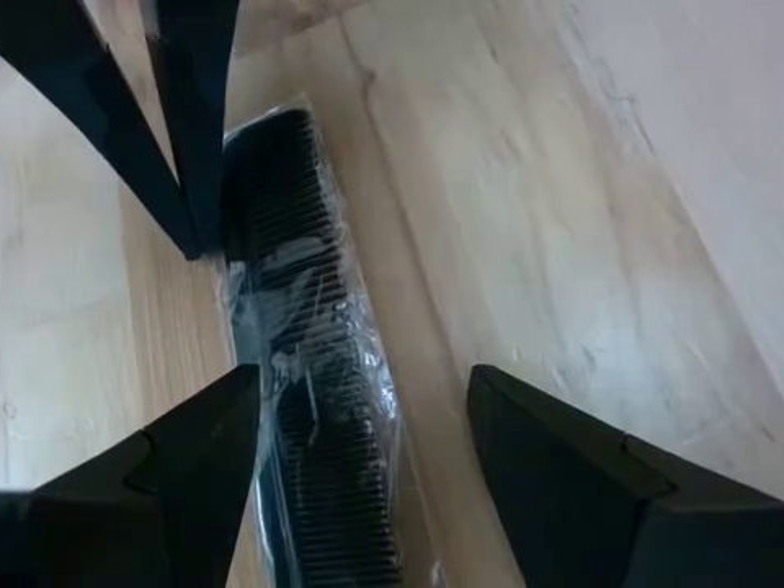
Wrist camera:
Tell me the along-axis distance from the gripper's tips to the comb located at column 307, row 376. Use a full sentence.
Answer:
Ignoring sideways offset, the comb located at column 307, row 376 is ahead of the fingertips along the gripper's axis by 11 mm.
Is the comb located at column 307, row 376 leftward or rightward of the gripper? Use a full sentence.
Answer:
To line up with the comb located at column 307, row 376, the gripper must shift left.
